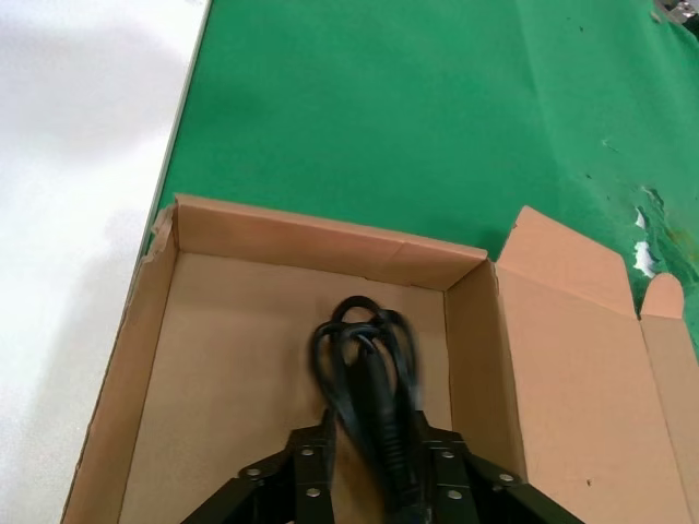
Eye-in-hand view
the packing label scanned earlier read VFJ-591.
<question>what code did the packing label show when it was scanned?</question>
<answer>it showed VFJ-591</answer>
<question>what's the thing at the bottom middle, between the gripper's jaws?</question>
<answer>it's a bundled black cable.</answer>
<question>What's the distance to the spot at 305,42 from the camera position (centimeters)? No need to be exact.</question>
<answer>33</answer>
<question>How far off is the spot at 272,442 from whoever took this picture (centimeters)? No need to be exact.</question>
<answer>22</answer>
<question>What is the depth value of the coil at 366,361 (centimeters)? No need to be exact.</question>
<answer>20</answer>
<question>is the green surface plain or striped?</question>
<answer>plain</answer>
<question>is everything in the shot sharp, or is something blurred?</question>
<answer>the black item near the bottom middle looks motion-blurred, while most of the rest is fairly clear.</answer>
